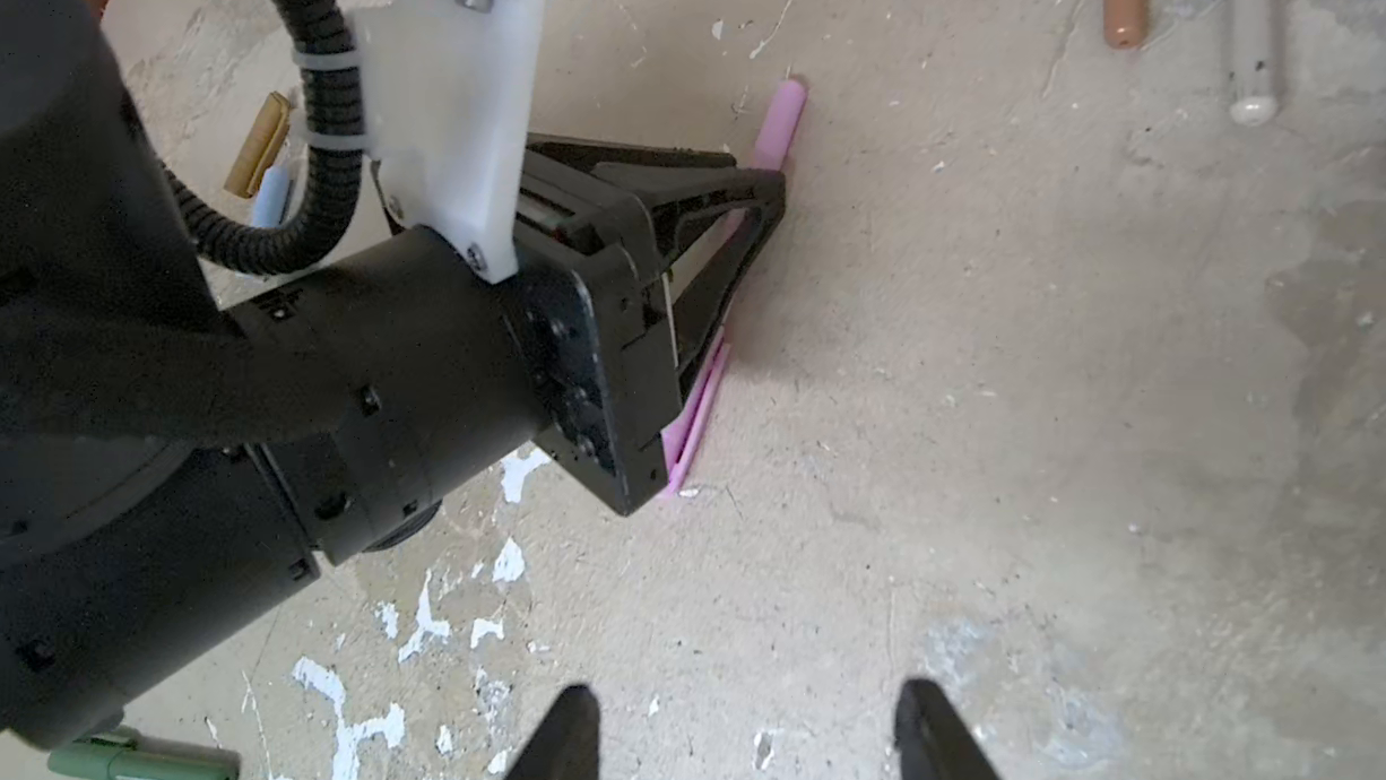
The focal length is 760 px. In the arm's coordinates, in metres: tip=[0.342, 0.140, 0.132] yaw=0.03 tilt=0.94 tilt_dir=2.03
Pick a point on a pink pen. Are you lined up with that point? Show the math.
Pink pen: at (790, 96)
Going straight down, the gripper lands at: (968, 662)
Offset right in the image ≈ -0.040 m
Offset up in the image ≈ 0.164 m
Image right, in the arm's axes = (cos(yaw), sin(yaw)) = (cos(0.03), sin(0.03)) = (1.000, 0.030)
Image up, in the arm's axes = (-sin(yaw), cos(yaw)) = (-0.030, 1.000)
Move = offset right × image right + offset up × image up = -0.040 × (1.000, 0.030) + 0.164 × (-0.030, 1.000) = (-0.045, 0.163) m
Goal = tip + move = (0.342, 0.140) + (-0.045, 0.163) = (0.297, 0.303) m
Distance to move = √((-0.045)² + 0.163²) = 0.169 m
Lined up (within 0.02 m)? 0.169 ≥ 0.02, so no
